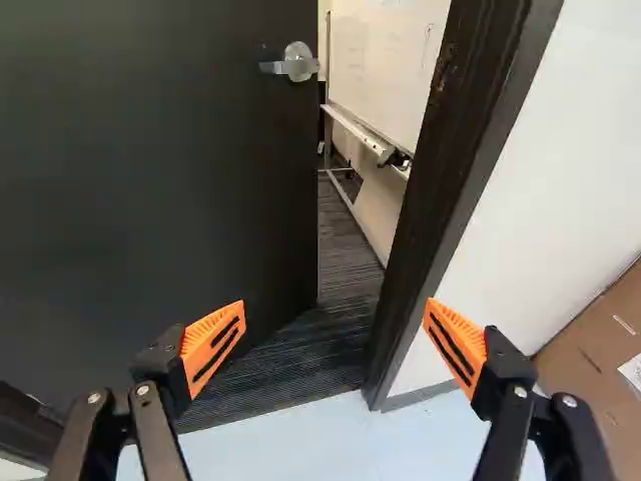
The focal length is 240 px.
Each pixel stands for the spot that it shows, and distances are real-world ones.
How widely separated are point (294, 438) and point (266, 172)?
0.883 meters

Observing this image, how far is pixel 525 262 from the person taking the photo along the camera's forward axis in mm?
515

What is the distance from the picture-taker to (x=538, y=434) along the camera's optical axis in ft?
0.332

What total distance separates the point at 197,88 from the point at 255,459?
1.057 metres

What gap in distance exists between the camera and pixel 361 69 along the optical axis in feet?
4.268

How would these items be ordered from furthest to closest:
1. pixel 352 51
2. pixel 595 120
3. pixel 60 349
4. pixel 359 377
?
pixel 352 51 → pixel 359 377 → pixel 60 349 → pixel 595 120

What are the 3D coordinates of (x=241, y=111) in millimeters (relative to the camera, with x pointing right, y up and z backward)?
(-208, 330, -569)

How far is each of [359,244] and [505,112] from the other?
1365 mm

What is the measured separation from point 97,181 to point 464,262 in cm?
72.6

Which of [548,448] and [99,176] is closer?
[548,448]

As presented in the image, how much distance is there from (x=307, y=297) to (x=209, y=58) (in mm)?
940

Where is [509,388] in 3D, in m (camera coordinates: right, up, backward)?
(0.080, -0.061, -0.104)

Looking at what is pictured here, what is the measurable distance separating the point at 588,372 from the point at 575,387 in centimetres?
8.8

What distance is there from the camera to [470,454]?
2.574 feet

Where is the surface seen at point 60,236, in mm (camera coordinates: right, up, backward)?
(-544, 26, -473)

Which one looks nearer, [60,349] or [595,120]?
[595,120]

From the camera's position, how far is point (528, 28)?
227 mm

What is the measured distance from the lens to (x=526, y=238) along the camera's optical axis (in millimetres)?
464

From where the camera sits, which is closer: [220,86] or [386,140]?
[220,86]

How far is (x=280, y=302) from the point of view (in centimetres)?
103.9

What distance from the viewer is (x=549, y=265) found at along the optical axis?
554 millimetres

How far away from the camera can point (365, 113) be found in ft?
4.327

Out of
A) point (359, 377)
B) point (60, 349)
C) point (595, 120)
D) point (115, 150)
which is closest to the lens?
point (595, 120)
